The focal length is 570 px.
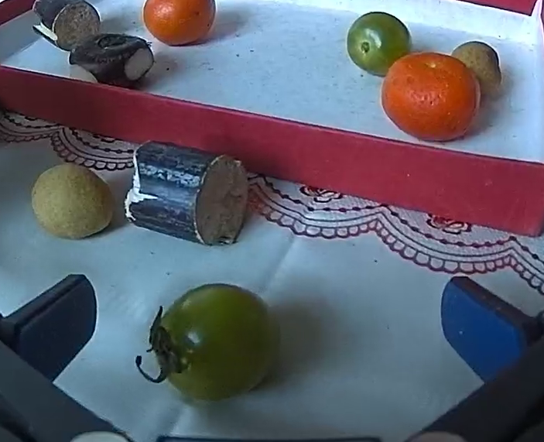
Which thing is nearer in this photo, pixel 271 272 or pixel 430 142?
pixel 271 272

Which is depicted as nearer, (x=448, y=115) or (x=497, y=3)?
(x=448, y=115)

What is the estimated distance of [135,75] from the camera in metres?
0.283

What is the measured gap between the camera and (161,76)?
0.994 ft

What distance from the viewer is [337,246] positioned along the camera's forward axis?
20.8cm

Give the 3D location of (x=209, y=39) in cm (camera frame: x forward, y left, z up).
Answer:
(33.6, 3.8, 10.9)

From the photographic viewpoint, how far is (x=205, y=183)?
0.192m

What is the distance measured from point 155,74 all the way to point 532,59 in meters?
0.221

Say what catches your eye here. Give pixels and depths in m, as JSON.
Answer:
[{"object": "green tomato", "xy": [216, 339], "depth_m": 0.149}, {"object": "round yellow fruit", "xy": [73, 200], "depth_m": 0.202}, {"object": "tray", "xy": [363, 169], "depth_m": 0.213}]

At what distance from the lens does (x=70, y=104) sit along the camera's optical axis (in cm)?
24.9

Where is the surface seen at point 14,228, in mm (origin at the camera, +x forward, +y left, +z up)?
(214, 102, -5)

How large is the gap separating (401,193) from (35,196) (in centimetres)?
13.8

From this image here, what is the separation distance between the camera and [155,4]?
0.315 m

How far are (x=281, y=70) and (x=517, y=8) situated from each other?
157 millimetres

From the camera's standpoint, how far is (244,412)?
158 millimetres

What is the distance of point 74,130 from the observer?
26.5 centimetres

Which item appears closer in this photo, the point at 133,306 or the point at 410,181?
the point at 133,306

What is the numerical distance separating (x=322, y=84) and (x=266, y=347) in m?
0.171
